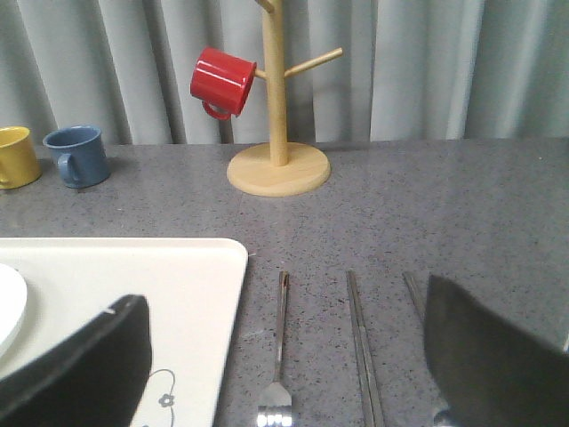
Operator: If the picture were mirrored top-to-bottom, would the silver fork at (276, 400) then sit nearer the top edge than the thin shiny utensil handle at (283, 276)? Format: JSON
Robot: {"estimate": "yes"}
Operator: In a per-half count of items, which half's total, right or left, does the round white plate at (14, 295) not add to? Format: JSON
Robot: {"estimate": "right"}
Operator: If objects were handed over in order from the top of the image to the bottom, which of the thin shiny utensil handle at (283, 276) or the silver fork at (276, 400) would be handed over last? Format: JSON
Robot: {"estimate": "the silver fork"}
